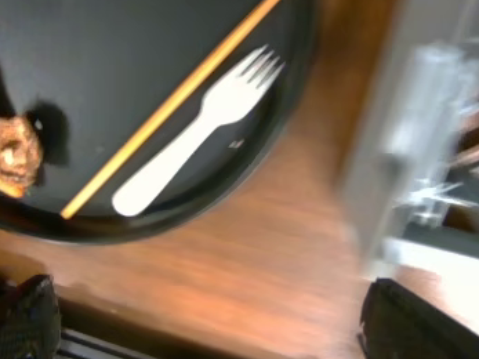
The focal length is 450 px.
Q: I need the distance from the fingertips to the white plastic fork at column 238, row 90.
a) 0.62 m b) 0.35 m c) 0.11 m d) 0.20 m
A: d
